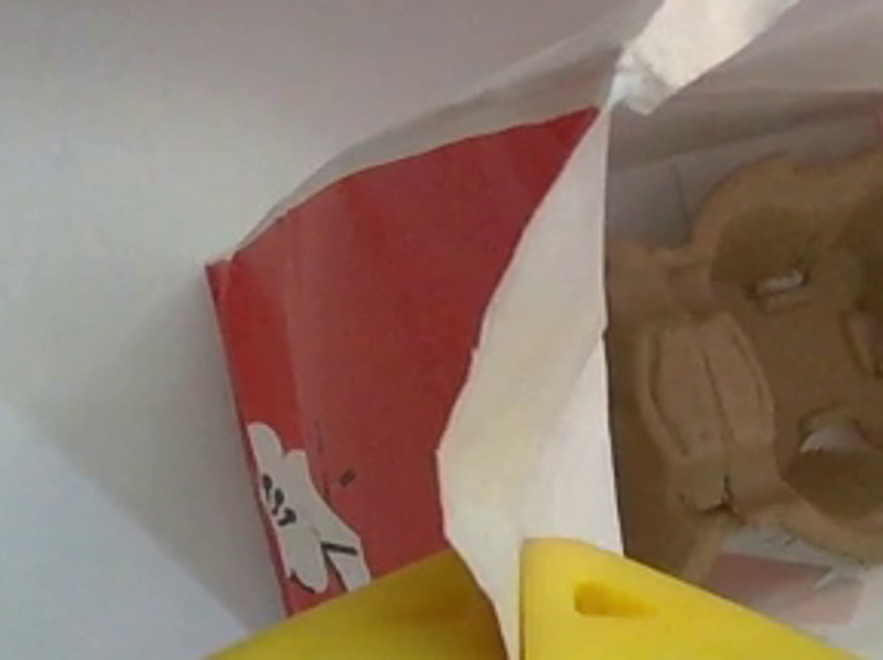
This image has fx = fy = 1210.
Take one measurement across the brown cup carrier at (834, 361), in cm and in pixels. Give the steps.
True size ≈ 9.1 cm
Edge pixels: (815, 166), (854, 558)
Size in pixels = √((854 - 815)² + (558 - 166)²) = 394 px
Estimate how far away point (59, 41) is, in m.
0.301
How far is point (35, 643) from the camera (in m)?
0.282
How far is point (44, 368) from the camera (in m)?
0.290
